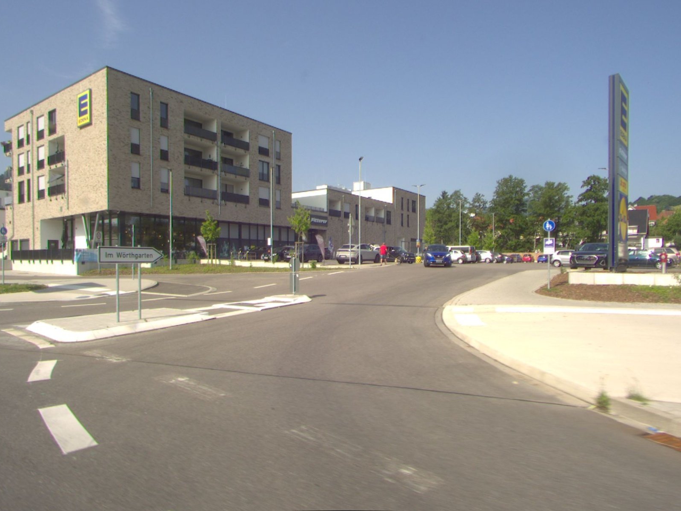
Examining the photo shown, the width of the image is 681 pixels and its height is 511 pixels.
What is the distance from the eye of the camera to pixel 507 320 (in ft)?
35.2

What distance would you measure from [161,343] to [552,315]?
9.57 m

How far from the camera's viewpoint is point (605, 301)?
13.8m

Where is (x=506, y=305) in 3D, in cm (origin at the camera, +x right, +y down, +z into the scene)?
(524, 153, 1313)

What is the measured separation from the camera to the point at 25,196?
48.8m

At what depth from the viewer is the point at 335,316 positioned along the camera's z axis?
12169mm

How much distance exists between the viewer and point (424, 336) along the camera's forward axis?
29.4 feet

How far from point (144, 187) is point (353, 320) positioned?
35.1 m

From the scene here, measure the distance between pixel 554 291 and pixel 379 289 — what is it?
24.4 feet

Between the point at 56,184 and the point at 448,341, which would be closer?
the point at 448,341

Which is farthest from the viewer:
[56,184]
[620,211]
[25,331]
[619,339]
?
[56,184]

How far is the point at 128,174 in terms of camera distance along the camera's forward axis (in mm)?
38607

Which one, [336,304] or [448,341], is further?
[336,304]

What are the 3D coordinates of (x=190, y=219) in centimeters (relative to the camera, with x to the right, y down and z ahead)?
(-1649, -384, 4599)

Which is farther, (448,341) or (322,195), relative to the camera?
(322,195)

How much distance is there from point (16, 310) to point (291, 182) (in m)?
43.8

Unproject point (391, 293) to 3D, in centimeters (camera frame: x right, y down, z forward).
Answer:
(220, 158, 1788)

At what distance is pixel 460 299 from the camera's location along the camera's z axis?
14890 millimetres

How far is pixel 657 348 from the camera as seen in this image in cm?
691

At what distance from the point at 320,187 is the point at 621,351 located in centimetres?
6503

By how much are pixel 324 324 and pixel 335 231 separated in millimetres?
54359

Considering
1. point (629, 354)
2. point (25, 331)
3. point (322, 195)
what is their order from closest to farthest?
point (629, 354) → point (25, 331) → point (322, 195)

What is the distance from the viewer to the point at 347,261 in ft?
112
